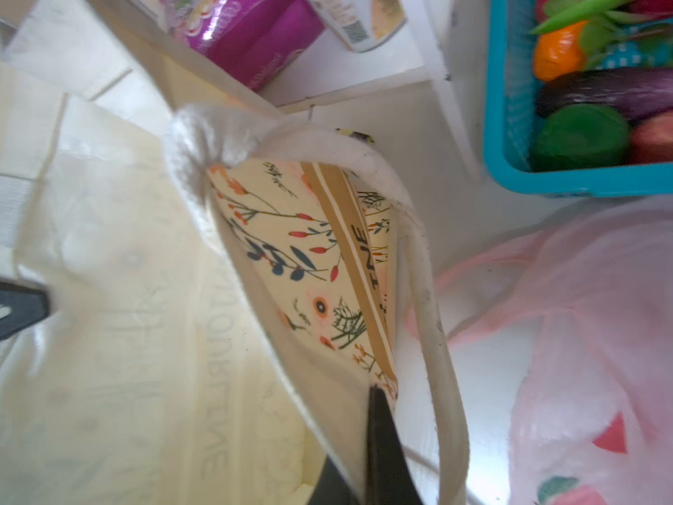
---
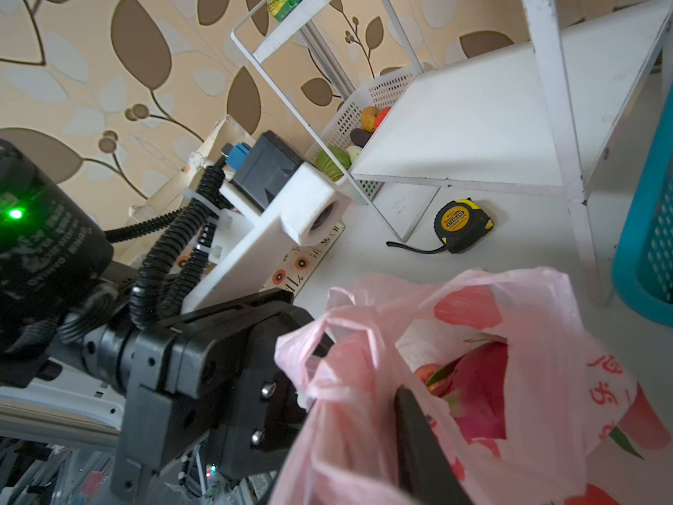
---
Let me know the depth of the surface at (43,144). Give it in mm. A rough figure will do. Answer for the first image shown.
188 millimeters
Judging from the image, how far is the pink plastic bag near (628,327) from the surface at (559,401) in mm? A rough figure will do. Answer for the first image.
76 millimeters
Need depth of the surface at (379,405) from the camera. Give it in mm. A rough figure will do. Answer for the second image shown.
80 millimeters
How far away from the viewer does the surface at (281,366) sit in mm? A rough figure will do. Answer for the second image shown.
118 millimeters
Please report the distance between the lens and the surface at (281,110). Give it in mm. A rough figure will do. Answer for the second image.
776 millimeters
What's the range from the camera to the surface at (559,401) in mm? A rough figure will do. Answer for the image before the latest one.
215 millimeters
